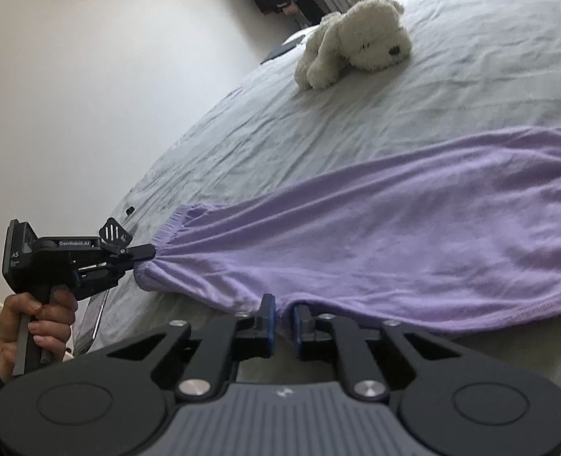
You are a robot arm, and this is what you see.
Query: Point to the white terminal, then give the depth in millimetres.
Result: not in the image
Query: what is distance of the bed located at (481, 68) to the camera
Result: 251 mm
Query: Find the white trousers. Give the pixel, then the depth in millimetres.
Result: not in view
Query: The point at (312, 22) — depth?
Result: 2146 mm
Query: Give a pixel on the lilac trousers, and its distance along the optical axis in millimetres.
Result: (381, 240), 189 mm
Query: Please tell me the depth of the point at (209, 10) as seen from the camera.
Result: 1755 mm
